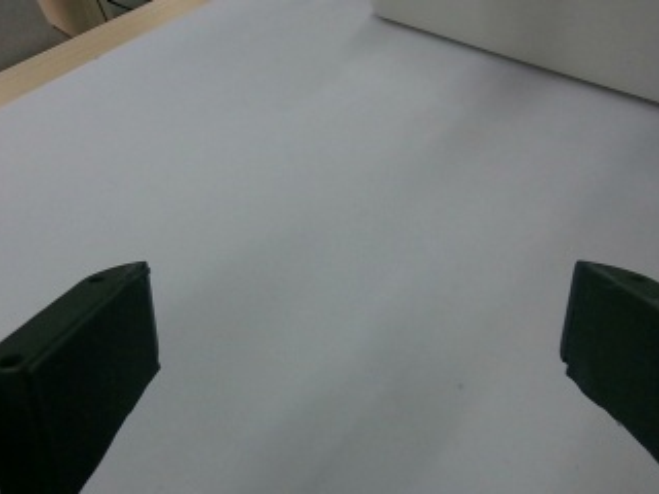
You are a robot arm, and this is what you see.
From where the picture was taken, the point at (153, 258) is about 22.6 cm away.
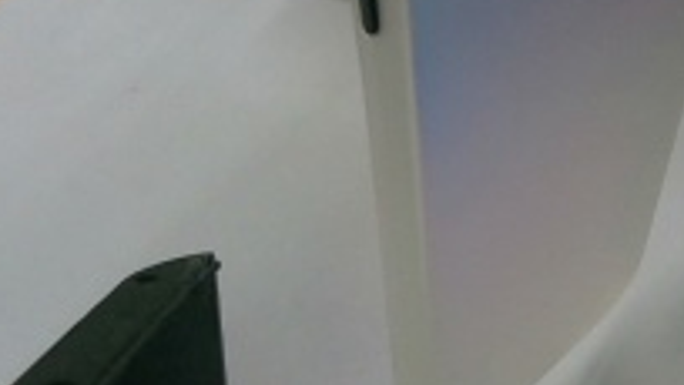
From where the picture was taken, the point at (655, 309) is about 20.0 cm away.
